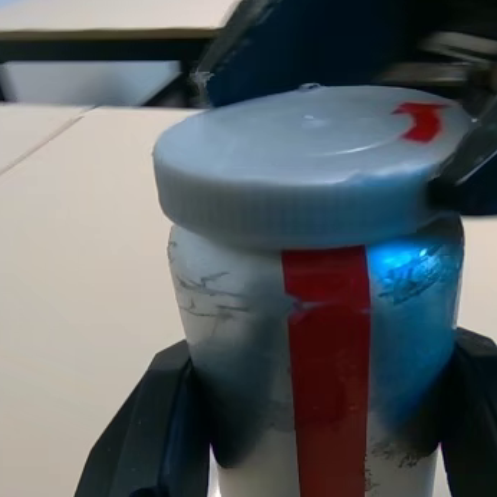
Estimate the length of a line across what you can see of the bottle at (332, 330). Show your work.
True size: about 4.6 cm
Opposite edges: (184, 327), (453, 333)
Size in pixels = sqrt((453 - 184)^2 + (333 - 327)^2) = 269 px
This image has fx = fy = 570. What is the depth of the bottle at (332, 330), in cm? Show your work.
Distance from the camera = focal length * true size / size in pixels = 570 * 4.6 / 269 = 9.7 cm
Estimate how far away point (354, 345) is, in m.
0.088
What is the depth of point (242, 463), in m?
0.108
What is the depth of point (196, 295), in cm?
9.2
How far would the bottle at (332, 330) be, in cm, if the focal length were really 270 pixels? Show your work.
Distance from the camera = focal length * true size / size in pixels = 270 * 4.6 / 269 = 4.6 cm
